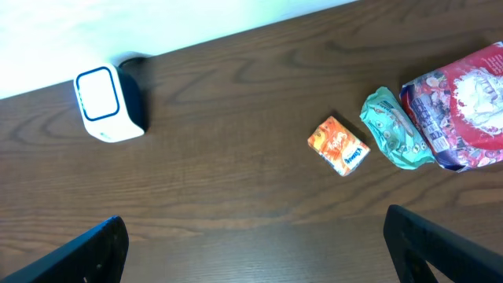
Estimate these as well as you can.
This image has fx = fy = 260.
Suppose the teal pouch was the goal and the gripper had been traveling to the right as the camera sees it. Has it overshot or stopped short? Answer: Stopped short.
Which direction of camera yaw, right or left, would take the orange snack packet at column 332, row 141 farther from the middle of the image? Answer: Left.
